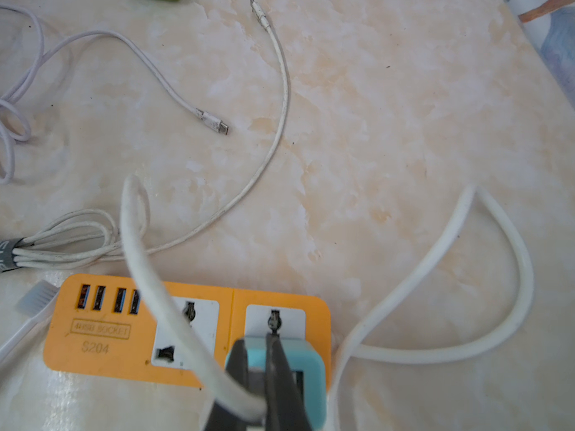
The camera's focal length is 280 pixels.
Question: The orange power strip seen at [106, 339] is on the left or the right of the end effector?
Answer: left

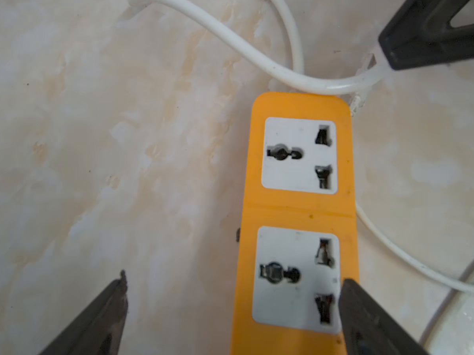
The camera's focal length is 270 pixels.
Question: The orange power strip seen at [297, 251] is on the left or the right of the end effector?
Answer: right

